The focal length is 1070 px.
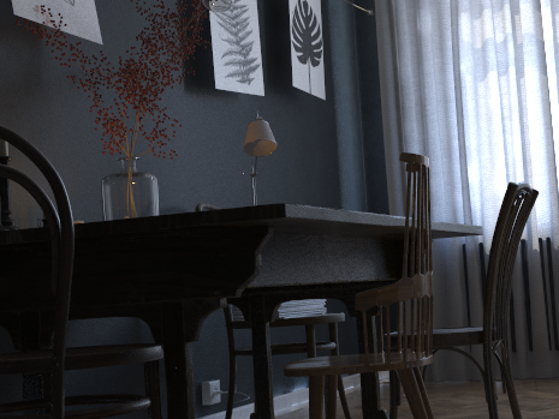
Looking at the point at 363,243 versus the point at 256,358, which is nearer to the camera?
the point at 363,243

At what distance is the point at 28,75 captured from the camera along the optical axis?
3461 millimetres

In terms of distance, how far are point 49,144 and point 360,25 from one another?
311cm

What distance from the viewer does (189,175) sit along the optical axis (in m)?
4.34

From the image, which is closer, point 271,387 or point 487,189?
point 271,387

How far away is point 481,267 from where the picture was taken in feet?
18.8

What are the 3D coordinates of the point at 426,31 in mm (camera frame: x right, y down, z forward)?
(826, -1002, 5934)

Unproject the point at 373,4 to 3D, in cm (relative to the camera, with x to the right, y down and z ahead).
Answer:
(55, -121, 623)

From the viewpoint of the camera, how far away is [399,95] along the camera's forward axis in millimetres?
5947

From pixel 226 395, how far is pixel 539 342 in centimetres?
191

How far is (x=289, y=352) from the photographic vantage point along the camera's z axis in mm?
3928

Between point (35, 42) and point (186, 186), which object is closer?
point (35, 42)

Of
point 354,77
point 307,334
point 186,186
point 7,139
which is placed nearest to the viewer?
point 7,139

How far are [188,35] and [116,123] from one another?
0.96m

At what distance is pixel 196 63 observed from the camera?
14.7 feet

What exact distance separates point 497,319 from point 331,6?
129 inches

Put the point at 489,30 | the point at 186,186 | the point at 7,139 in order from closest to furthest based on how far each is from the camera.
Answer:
1. the point at 7,139
2. the point at 186,186
3. the point at 489,30

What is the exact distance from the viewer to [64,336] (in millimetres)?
2123

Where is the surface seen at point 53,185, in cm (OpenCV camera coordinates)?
(-43, -5, 208)

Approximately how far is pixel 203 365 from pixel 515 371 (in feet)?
6.77

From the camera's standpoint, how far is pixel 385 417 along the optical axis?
3.48 metres

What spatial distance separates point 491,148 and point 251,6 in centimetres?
168

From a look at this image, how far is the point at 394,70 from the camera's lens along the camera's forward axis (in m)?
5.96
